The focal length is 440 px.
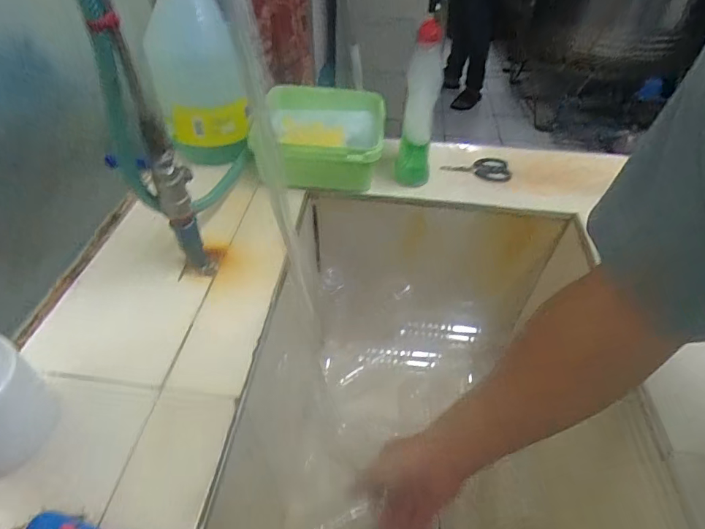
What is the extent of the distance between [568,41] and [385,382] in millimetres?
703

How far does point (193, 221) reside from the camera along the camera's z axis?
1.630 ft

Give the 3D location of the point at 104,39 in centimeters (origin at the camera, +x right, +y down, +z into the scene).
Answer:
(-20.1, -18.2, 35.5)

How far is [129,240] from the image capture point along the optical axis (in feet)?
1.76

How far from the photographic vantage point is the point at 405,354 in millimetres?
815

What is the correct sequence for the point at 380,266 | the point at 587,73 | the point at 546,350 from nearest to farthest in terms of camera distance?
the point at 546,350 < the point at 380,266 < the point at 587,73

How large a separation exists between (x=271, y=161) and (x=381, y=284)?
0.29 meters

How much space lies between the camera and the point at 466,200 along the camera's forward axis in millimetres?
668

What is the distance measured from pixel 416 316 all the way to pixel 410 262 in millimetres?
133

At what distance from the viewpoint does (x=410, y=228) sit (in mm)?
711

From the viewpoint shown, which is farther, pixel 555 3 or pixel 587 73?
pixel 587 73

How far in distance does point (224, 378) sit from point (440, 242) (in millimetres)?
417

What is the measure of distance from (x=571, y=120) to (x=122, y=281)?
3.125 ft

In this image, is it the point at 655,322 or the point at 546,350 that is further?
the point at 546,350

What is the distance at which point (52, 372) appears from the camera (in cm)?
43.8

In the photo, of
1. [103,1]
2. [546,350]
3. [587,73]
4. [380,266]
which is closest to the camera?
[103,1]

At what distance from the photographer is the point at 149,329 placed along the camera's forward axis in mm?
507

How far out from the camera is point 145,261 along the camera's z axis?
53.5cm

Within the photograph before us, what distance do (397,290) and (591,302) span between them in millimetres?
430

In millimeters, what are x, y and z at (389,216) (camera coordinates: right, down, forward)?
(58, -75, 695)

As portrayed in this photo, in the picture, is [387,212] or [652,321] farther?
[387,212]

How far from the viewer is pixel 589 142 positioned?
0.99 metres

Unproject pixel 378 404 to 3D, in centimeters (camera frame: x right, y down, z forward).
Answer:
(4.8, 26.4, 83.4)
